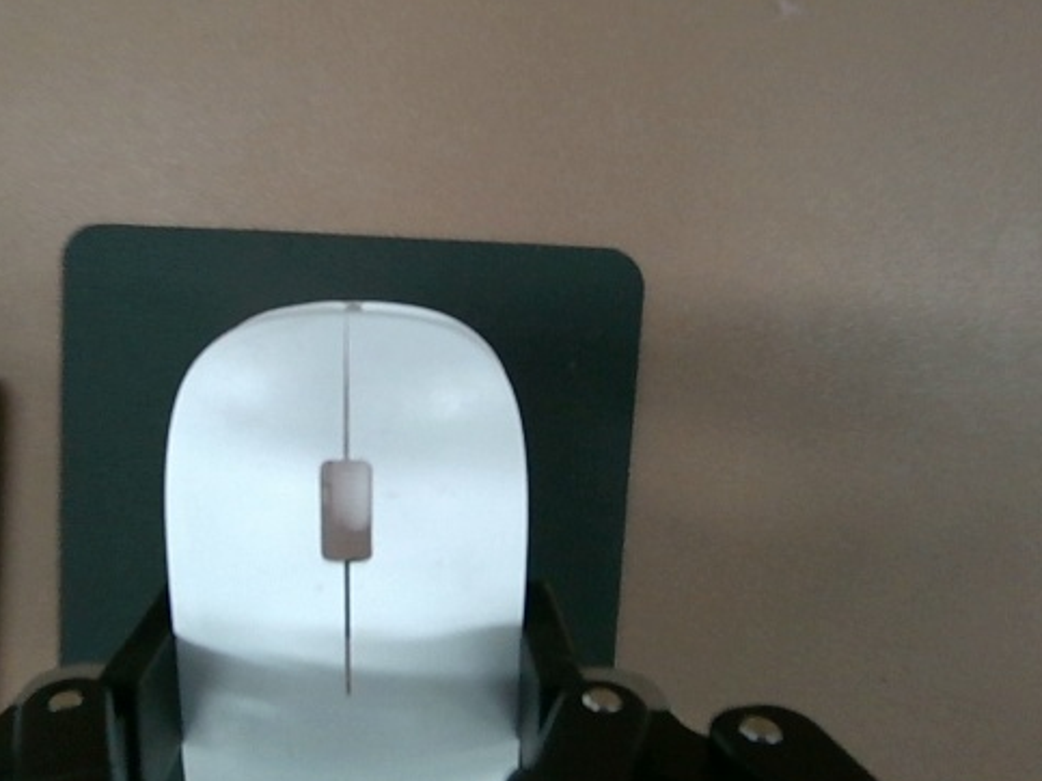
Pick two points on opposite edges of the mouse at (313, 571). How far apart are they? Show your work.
True size ≈ 5.5 cm
Endpoints: (167, 571), (525, 571)
Size in pixels = 525 - 167 = 358 px
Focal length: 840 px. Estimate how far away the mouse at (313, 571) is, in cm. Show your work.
Depth = focal length × true size / size in pixels = 840 × 5.5 / 358 = 12.9 cm
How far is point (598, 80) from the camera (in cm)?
22.8
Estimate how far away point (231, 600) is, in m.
0.127
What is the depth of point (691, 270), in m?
0.232
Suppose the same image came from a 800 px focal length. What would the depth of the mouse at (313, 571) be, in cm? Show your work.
Depth = focal length × true size / size in pixels = 800 × 5.5 / 358 = 12.3 cm
